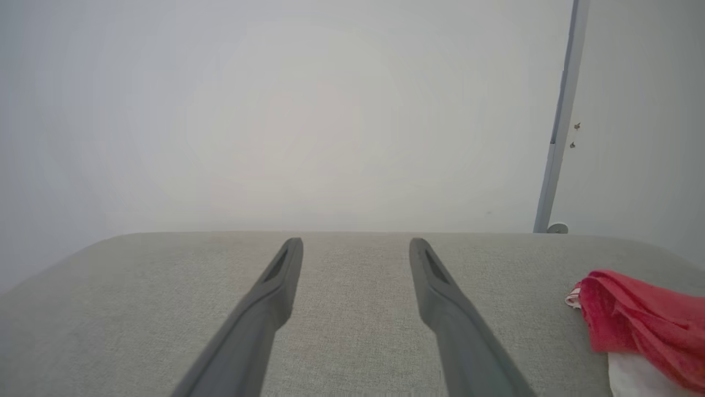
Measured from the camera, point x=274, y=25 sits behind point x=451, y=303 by 410 millimetres.
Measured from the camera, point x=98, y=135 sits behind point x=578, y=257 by 264 millimetres.
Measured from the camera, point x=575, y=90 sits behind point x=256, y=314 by 407 millimetres.
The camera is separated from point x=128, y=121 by 585 millimetres.
